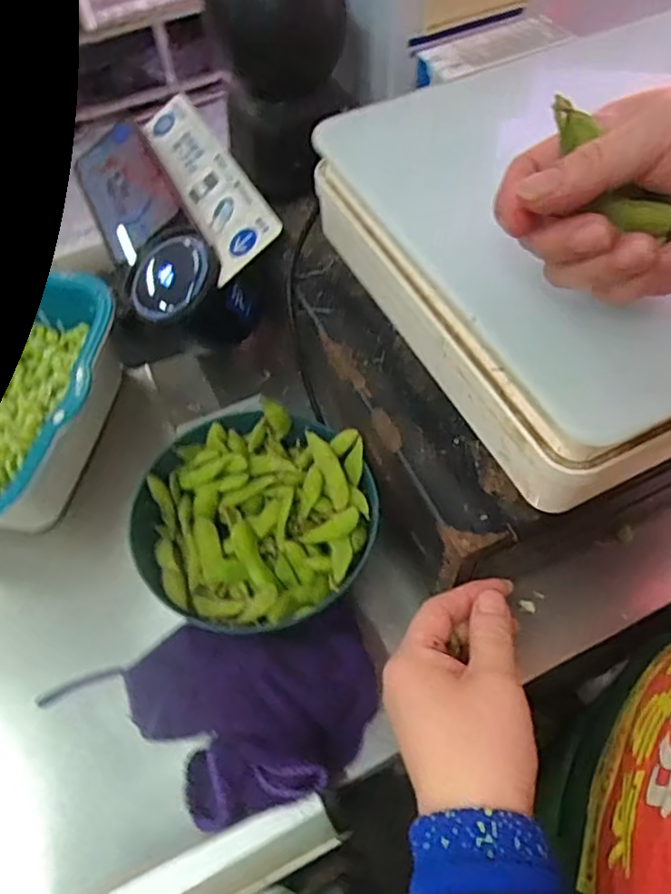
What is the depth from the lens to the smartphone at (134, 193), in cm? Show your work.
Edges: (132, 120), (116, 266)
True size parallel to the image plane ≈ 12.5 cm
Size in pixels = √((132 - 116)² + (266 - 120)²) = 147 px
Focal length ≈ 620 px
Distance = focal length · true size / size in pixels = 620 · 12.5 / 147 = 52.7 cm
